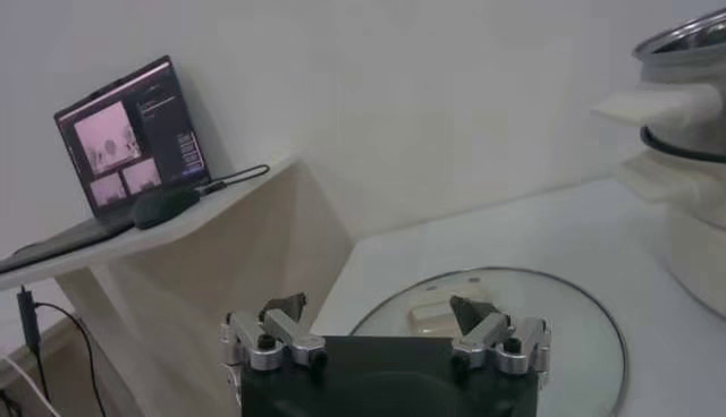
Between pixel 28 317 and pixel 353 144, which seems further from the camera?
pixel 28 317

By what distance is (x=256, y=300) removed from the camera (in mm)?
886

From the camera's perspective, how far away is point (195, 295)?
927 mm

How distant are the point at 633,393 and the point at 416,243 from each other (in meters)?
0.390

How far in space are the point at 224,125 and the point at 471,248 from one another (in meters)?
0.532

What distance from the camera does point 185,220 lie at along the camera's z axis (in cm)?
47.7

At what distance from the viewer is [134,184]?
0.803m

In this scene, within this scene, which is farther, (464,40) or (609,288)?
(464,40)

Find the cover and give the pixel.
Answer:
[556,329]

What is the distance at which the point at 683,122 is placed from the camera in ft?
0.797

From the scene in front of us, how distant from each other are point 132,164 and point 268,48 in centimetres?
39.9

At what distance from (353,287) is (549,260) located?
0.277 metres

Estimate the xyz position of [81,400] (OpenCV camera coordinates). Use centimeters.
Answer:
(-77.3, 51.9, 100.7)

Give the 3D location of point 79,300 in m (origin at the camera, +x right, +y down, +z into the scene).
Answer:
(-0.619, 0.197, 0.802)

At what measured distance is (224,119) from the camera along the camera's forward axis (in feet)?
2.434

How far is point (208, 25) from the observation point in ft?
2.244

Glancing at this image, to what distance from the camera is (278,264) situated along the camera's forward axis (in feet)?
2.740

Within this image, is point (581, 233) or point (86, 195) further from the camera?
point (86, 195)
